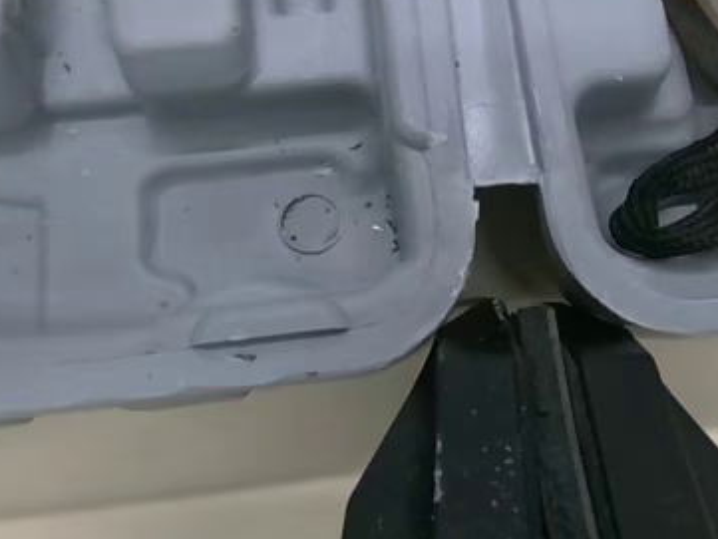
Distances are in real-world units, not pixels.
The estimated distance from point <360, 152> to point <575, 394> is 2.1 inches.
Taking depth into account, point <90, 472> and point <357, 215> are 2.2 inches apart.
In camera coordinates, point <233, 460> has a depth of 4.8 inches.
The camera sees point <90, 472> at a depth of 4.8 inches.
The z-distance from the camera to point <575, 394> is 2.8 inches.
